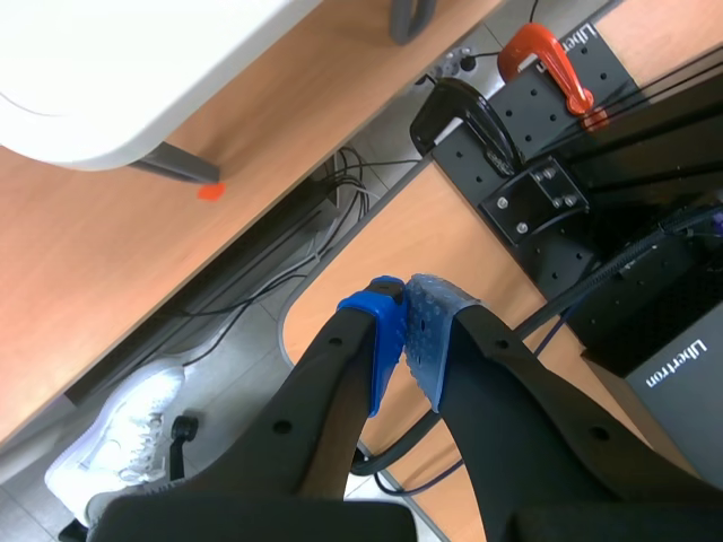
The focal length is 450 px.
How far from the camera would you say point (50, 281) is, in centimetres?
45.0 centimetres.
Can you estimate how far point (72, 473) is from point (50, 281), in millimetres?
372 millimetres.
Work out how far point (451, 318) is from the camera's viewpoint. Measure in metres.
0.104 metres.
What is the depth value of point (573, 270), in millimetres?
430 millimetres.
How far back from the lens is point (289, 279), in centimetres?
114.5 centimetres.
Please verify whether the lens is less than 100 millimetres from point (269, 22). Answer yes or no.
No.
